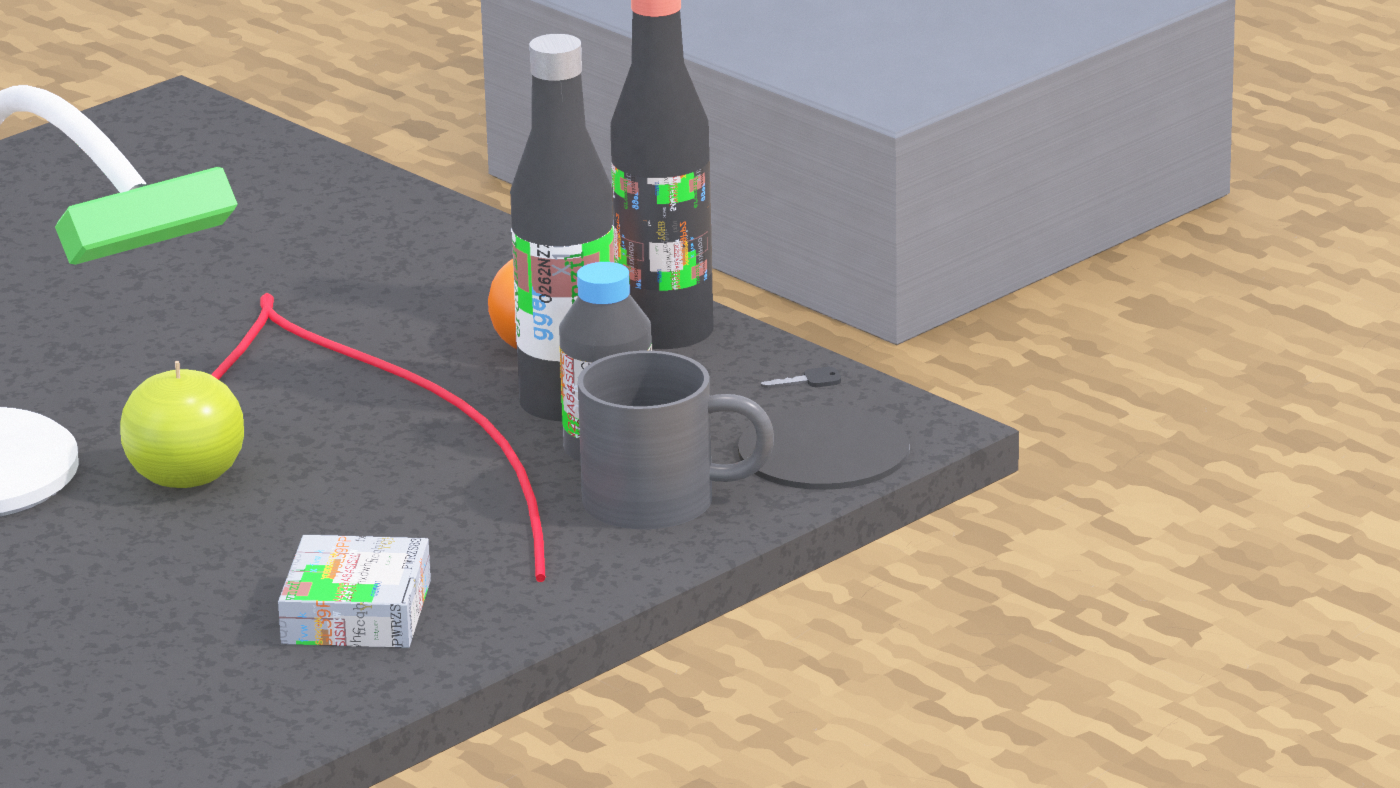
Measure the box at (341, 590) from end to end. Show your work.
Physical size ≈ 7.9 cm
Opposite edges: (283, 589), (425, 593)
Size in pixels = √((425 - 283)² + (593 - 589)²) = 142 px
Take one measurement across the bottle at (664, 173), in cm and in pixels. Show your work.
Physical size ≈ 5.9 cm
Opposite edges: (612, 175), (709, 172)
Size in pixels = √((709 - 612)² + (175 - 172)²) = 97 px
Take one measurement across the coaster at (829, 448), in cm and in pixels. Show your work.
Physical size ≈ 8.0 cm
Opposite edges: (773, 448), (909, 448)
Size in pixels = 909 - 773 = 136 px
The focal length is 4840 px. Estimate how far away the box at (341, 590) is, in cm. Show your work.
Distance = focal length · physical size / size in pixels = 4840 · 7.9 / 142 = 269.3 cm
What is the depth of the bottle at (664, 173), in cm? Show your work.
Distance = focal length · physical size / size in pixels = 4840 · 5.9 / 97 = 294.4 cm
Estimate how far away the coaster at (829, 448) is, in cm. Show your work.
Distance = focal length · physical size / size in pixels = 4840 · 8.0 / 136 = 284.7 cm
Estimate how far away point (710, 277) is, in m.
2.975
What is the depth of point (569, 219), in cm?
282.9
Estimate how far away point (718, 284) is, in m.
4.537
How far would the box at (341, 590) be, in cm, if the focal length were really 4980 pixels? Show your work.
Distance = focal length · physical size / size in pixels = 4980 · 7.9 / 142 = 277.1 cm
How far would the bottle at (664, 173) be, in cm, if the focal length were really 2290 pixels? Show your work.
Distance = focal length · physical size / size in pixels = 2290 · 5.9 / 97 = 139.3 cm
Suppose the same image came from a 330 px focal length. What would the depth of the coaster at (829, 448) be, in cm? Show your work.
Distance = focal length · physical size / size in pixels = 330 · 8.0 / 136 = 19.4 cm
